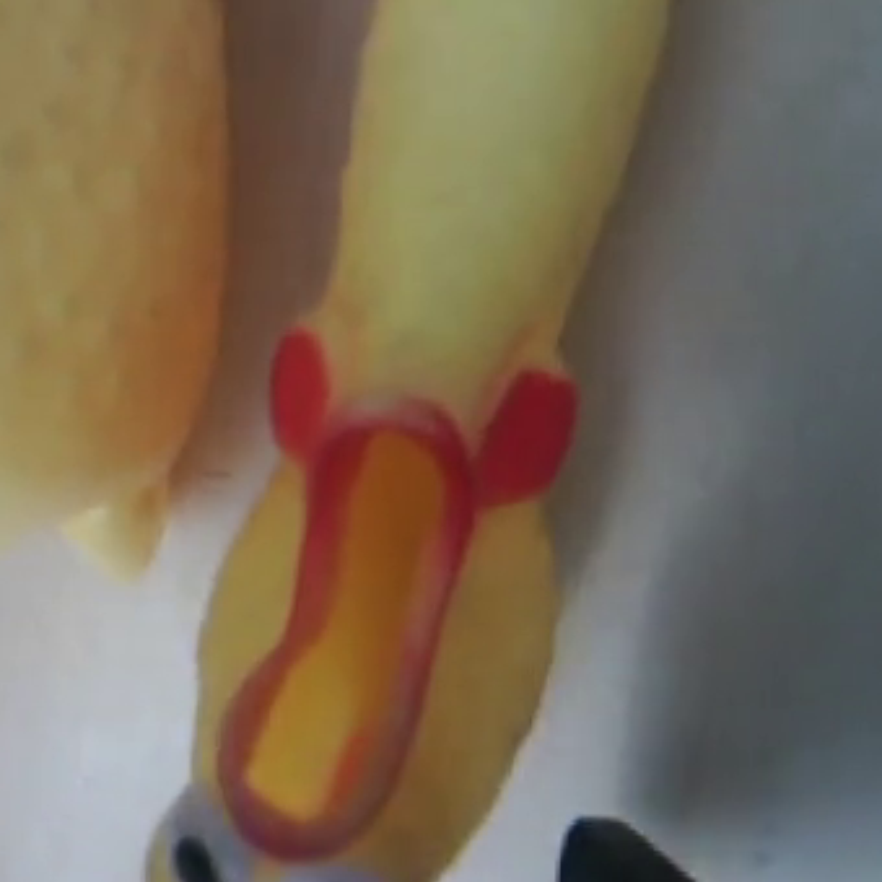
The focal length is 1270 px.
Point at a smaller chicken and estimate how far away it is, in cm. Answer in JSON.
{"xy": [382, 610], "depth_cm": 10.5}
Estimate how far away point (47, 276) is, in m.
0.112
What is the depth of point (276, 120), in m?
0.159
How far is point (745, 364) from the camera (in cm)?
13.4
